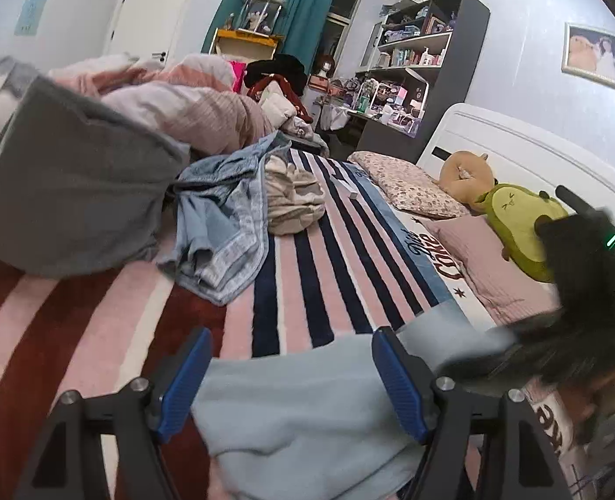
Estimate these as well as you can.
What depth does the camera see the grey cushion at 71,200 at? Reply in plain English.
The grey cushion at 71,200 lies at roughly 0.210 m from the camera.
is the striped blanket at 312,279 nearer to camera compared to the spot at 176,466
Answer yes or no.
no
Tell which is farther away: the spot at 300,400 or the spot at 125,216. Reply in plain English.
Of the pair the spot at 300,400 and the spot at 125,216, the one farther out is the spot at 125,216.
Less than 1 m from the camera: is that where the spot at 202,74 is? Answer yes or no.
yes
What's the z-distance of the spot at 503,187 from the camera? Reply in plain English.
The spot at 503,187 is at a depth of 0.727 m.
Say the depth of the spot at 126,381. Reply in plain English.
The distance from the camera to the spot at 126,381 comes out to 0.179 m.
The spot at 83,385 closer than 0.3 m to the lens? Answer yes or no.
yes
